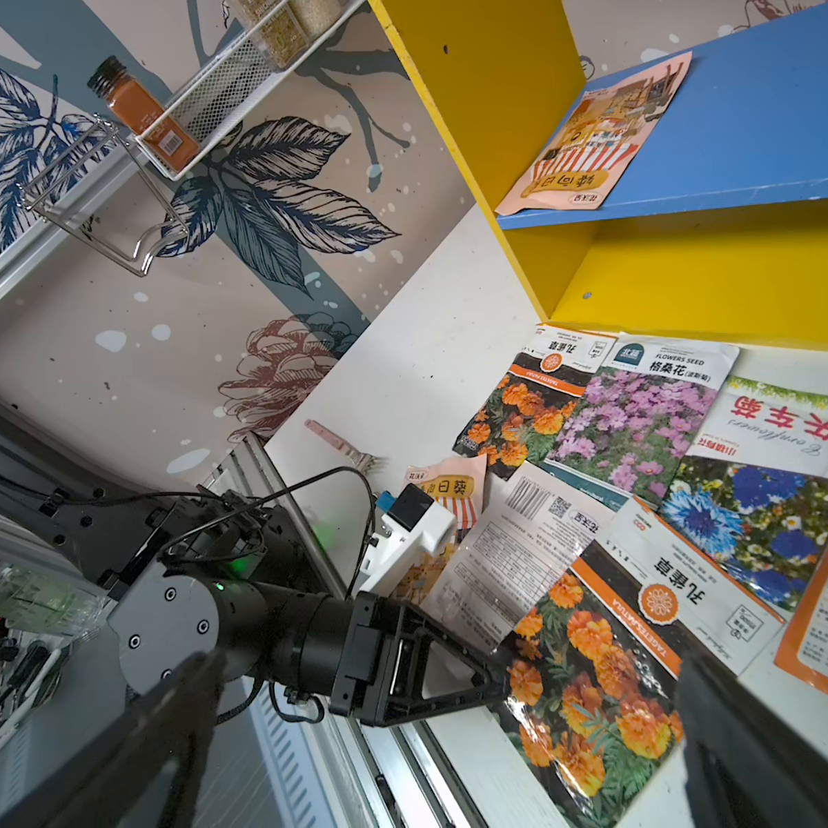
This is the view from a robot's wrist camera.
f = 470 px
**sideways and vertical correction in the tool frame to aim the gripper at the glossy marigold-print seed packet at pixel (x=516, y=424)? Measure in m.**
0.073 to the right, 0.139 down

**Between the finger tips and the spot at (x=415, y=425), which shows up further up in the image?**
the spot at (x=415, y=425)

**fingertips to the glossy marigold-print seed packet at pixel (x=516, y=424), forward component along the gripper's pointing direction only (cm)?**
36.1

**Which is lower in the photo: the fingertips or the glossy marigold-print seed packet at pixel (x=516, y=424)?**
the fingertips

